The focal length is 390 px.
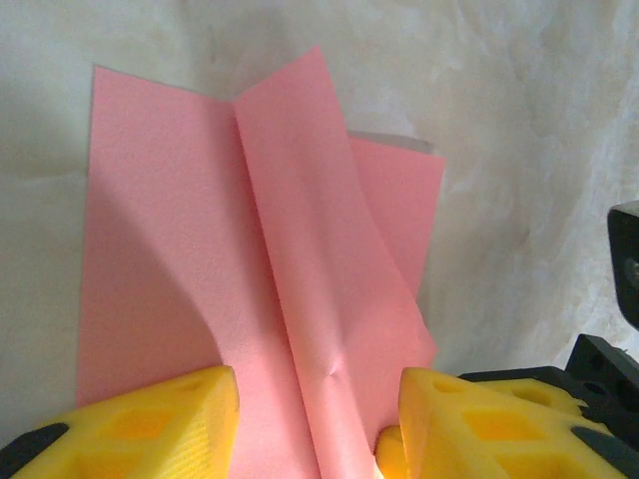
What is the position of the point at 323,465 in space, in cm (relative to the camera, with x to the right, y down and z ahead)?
(0.3, 6.9, 12.0)

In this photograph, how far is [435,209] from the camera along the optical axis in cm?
13.5

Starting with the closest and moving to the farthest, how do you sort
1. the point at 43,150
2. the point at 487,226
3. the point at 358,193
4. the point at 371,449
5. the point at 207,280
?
1. the point at 43,150
2. the point at 207,280
3. the point at 358,193
4. the point at 371,449
5. the point at 487,226

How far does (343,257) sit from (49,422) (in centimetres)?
7.4

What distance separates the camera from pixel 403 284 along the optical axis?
13.1cm

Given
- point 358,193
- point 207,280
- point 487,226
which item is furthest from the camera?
point 487,226

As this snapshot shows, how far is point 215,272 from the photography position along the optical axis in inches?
3.41

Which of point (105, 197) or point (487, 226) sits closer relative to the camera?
point (105, 197)

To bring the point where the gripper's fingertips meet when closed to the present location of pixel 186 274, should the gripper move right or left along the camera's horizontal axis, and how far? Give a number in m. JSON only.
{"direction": "left", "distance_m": 0.028}

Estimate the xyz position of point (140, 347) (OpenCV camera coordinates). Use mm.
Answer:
(-35, 21, 79)

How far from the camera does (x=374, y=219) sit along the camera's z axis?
0.116 m

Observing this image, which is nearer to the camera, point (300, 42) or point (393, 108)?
point (300, 42)

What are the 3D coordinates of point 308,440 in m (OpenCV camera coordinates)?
(-0.001, 0.058, 0.115)

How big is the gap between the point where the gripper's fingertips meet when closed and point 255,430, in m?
0.024

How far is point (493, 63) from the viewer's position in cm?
14.1

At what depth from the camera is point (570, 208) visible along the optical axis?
21.6cm

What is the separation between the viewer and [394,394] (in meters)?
0.139

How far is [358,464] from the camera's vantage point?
0.130m

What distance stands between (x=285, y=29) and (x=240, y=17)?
0.037 ft

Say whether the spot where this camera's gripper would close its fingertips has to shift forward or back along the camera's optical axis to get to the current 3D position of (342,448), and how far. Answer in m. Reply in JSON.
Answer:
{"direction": "forward", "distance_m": 0.027}

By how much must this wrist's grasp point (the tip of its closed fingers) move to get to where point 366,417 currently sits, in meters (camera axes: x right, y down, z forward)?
(0.017, 0.024, 0.036)

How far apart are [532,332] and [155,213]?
0.696 feet

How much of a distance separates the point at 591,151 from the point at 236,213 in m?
0.224

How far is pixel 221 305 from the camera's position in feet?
0.293

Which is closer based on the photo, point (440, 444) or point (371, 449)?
point (440, 444)

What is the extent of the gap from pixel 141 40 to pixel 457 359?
158 millimetres

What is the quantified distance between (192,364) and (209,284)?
0.061 ft
